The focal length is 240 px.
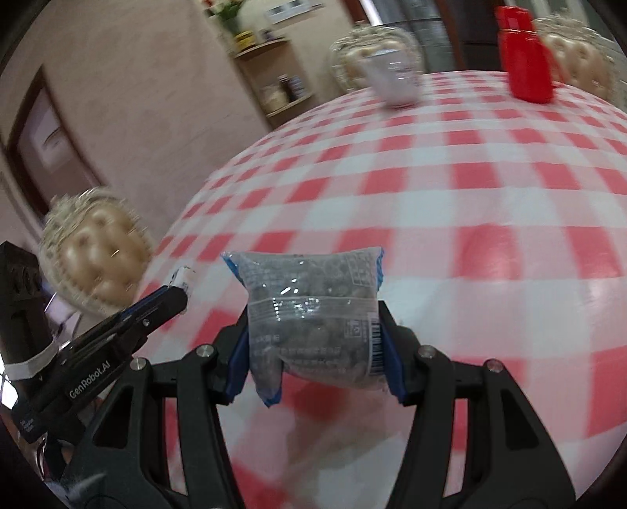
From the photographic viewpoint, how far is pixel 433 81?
57.2 cm

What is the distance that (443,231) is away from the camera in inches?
7.10

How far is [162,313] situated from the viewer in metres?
0.145

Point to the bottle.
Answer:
(525,58)

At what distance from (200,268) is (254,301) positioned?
244 millimetres

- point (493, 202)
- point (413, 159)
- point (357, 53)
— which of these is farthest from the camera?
point (357, 53)

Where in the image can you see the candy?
[182,278]

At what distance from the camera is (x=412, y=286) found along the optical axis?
0.159 m

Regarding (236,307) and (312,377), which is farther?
(236,307)

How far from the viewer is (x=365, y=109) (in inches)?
21.19

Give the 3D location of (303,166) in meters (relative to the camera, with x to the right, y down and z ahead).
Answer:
(-0.023, -0.134, 0.398)

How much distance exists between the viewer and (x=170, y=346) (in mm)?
214

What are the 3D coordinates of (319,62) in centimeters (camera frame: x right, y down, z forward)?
(1.6, -104.2, 108.2)

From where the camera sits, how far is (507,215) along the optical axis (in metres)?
0.158

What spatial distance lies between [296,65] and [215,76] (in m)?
0.486

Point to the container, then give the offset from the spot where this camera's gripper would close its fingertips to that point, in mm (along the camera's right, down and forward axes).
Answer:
(395, 78), offset (167, -389, 270)

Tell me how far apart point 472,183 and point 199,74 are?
3.693ft

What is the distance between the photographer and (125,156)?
2.940 feet

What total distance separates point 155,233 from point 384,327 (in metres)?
1.486

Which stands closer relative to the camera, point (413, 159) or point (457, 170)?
point (457, 170)
